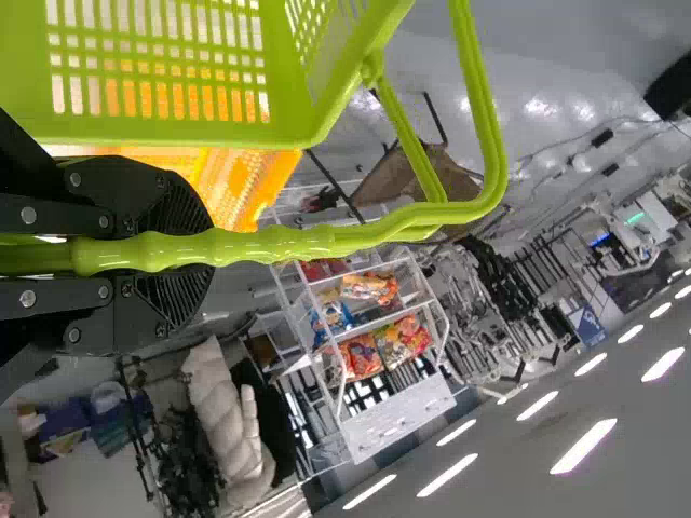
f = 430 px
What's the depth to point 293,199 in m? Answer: It's 2.35m away.
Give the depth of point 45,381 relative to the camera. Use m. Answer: The depth is 3.23m.
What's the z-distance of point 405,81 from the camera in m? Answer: Maybe 2.07m.
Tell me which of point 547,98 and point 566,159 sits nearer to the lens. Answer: The closer one is point 547,98.
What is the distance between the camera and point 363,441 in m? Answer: Depth: 1.97m.
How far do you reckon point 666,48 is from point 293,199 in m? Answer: About 3.01m apart.
